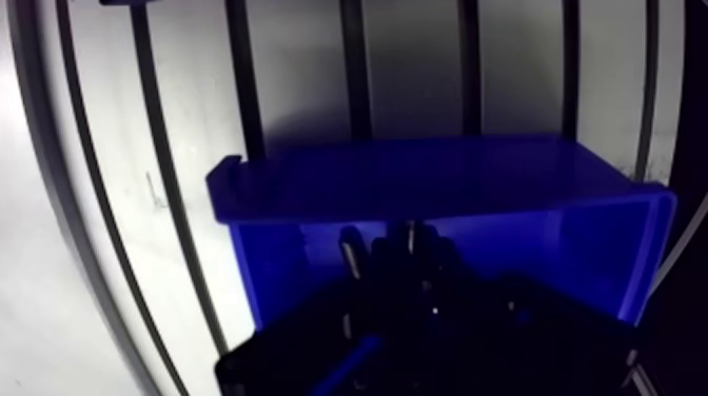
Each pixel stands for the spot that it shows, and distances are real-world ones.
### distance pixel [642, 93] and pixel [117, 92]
It's about 26.5 centimeters.

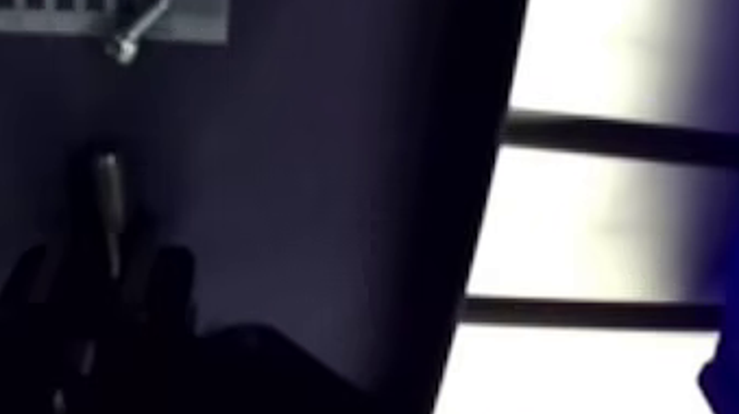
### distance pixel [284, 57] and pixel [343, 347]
It's about 7.5 centimeters.

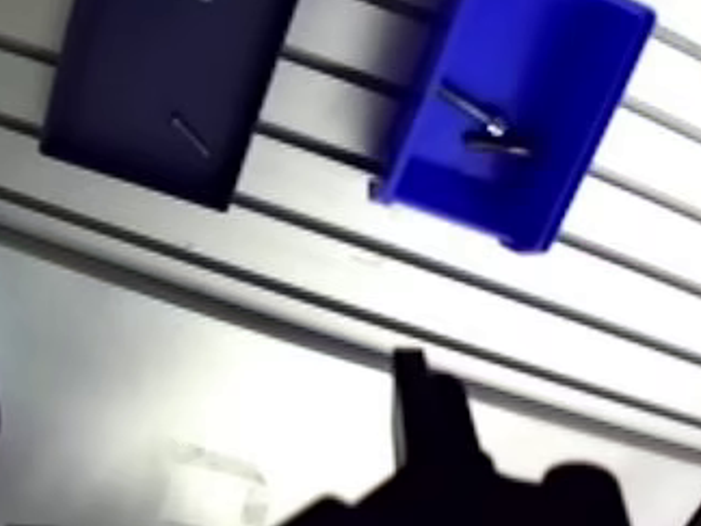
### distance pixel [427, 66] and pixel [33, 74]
It's about 24.8 centimeters.

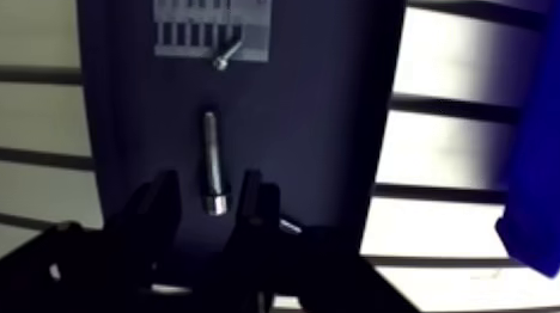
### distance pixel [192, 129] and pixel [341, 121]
It's about 6.9 centimeters.

